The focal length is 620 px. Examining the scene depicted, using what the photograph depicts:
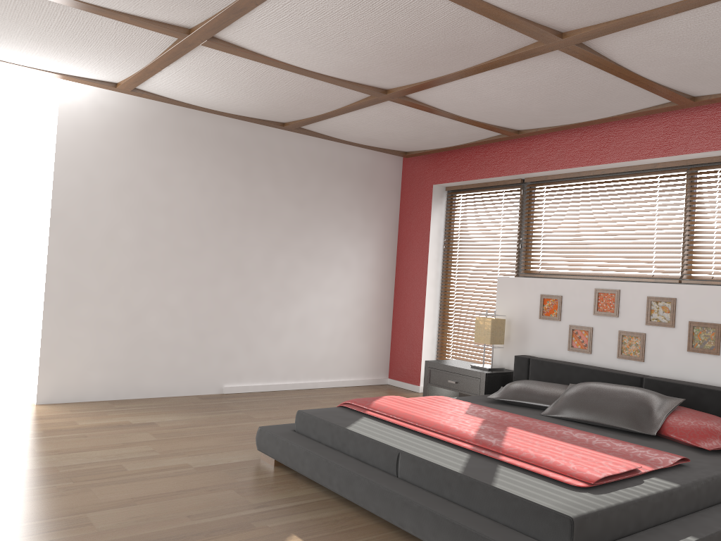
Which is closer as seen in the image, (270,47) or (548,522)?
(548,522)

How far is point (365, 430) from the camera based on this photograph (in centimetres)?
324

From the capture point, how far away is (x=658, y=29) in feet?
9.70

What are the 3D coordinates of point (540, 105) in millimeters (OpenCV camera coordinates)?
(1191, -1093, 4133)

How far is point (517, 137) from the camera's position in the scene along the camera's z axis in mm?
5193

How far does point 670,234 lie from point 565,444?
2.27 m

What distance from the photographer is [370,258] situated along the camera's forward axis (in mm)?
6494

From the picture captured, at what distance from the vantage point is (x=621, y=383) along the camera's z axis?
4.28m

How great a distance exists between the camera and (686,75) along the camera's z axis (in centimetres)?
349

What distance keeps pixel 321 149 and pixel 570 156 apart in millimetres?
2345

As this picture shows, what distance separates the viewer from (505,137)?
5.25 m

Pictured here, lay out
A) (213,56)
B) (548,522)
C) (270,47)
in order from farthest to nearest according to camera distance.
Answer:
(213,56) → (270,47) → (548,522)

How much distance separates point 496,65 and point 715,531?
2547 mm

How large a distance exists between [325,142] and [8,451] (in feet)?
12.6

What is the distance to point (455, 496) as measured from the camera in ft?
8.49

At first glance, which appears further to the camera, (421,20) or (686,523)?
(421,20)

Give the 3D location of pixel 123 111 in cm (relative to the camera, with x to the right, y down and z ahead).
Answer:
(-188, -126, 497)

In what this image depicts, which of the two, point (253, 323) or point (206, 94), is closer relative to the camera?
point (206, 94)

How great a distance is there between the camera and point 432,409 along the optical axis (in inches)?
143

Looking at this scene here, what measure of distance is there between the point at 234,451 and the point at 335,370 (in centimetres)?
256

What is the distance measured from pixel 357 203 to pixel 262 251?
119 cm

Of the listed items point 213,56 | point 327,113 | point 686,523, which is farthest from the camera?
point 327,113

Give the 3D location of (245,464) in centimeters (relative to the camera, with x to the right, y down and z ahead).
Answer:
(-65, 110, 353)
